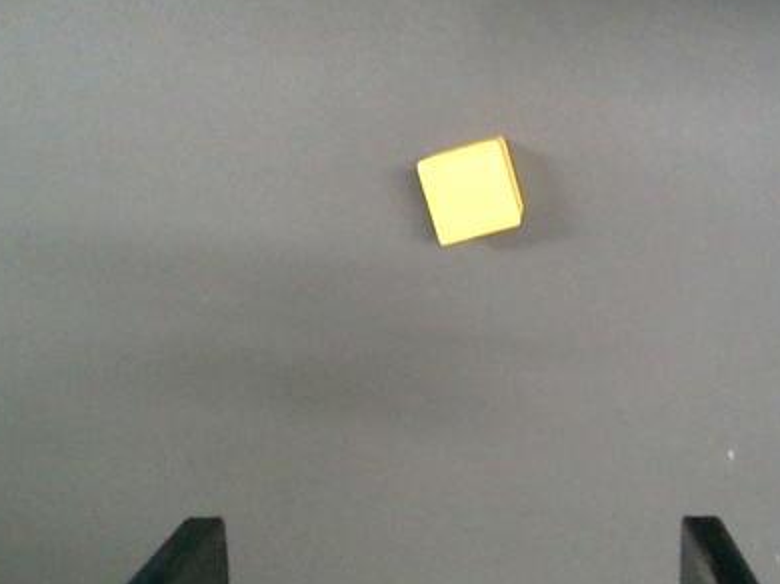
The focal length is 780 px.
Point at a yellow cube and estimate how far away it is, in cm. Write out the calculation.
Position in the image: (469, 183)
Opposite edges: (459, 146), (484, 235)
Apparent size = √((484 - 459)² + (235 - 146)²) = 92 px
Real size ≈ 5.2 cm
Distance = focal length · real size / apparent size = 780 · 5.2 / 92 = 44.1 cm
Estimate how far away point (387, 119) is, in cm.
48.9
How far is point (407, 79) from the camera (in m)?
0.48
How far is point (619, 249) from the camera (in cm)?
49.6
